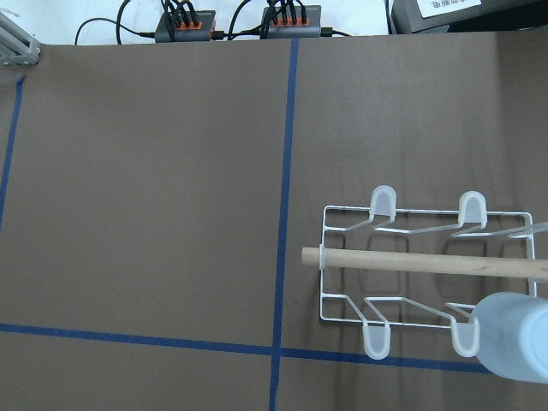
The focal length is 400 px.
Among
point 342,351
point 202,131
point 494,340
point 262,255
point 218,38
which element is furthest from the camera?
point 218,38

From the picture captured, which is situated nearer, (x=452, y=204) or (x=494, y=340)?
(x=494, y=340)

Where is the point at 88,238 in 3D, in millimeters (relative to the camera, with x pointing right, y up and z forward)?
(-245, -45, 521)

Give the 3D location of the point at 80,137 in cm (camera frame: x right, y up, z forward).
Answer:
(-26.9, 9.3, 54.8)

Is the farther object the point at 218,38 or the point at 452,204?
the point at 218,38

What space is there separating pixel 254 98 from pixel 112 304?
12.63 inches

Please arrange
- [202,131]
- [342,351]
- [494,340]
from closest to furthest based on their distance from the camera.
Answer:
[494,340], [342,351], [202,131]

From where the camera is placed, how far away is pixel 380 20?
24.41 inches

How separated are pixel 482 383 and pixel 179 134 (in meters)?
0.464

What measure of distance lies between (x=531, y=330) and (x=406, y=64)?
34.3 cm

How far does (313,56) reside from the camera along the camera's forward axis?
518 millimetres

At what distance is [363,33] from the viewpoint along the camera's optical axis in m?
0.620

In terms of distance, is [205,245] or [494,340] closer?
[494,340]

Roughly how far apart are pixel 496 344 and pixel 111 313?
425mm

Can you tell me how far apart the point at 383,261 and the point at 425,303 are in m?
0.189

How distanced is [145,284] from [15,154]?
0.898 feet

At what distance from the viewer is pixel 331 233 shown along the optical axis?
47.3 centimetres

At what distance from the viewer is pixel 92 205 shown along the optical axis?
529 millimetres

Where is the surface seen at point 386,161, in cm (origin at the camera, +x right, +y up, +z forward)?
(13.6, 5.2, 48.1)

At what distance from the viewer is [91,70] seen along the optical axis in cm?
56.3

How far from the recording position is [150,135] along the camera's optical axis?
533mm

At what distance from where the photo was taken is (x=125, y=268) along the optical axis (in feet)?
1.662

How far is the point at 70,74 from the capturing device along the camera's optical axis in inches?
22.33
